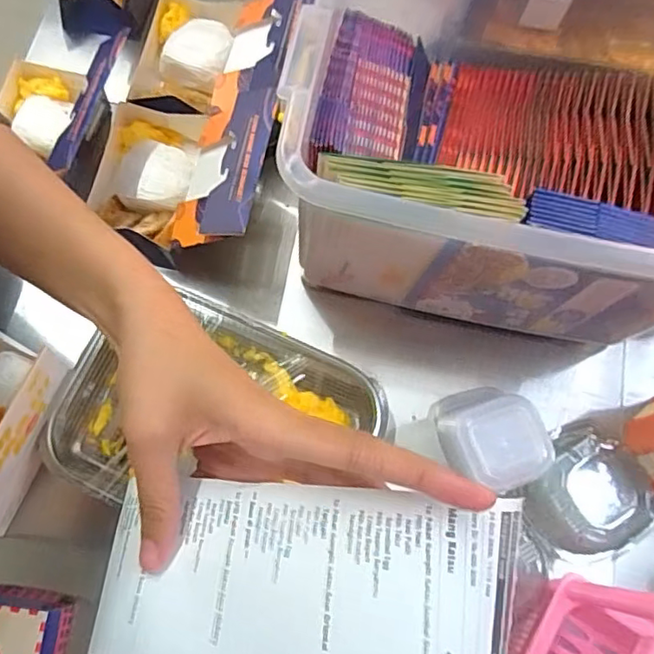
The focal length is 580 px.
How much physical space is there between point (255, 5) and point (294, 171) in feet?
1.211

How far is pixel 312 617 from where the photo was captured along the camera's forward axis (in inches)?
8.81

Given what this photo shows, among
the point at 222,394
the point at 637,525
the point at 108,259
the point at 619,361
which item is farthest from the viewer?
the point at 619,361

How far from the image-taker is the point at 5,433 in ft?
1.483

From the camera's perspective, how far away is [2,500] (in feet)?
1.684

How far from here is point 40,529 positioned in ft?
1.845

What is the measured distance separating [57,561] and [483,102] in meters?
0.622

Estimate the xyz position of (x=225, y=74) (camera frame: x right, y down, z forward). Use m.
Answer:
(-0.121, -0.292, 0.664)

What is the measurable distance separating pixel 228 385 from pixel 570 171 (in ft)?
1.512

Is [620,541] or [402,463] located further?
[620,541]

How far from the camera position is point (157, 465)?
0.235 metres

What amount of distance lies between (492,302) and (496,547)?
386 mm

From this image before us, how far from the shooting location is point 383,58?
56.2 centimetres

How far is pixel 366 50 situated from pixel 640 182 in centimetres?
27.5

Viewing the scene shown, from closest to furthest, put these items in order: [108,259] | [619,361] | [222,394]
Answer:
[222,394]
[108,259]
[619,361]

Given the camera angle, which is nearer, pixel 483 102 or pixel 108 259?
pixel 108 259

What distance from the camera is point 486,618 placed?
226mm

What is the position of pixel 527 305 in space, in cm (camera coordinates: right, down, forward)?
(18.3, -2.1, 58.1)

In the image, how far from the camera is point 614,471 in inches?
23.67

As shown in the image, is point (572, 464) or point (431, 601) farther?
point (572, 464)

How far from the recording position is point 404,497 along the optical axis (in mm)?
236

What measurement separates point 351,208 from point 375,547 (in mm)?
286

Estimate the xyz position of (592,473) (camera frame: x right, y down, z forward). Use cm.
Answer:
(24.8, 14.0, 59.8)
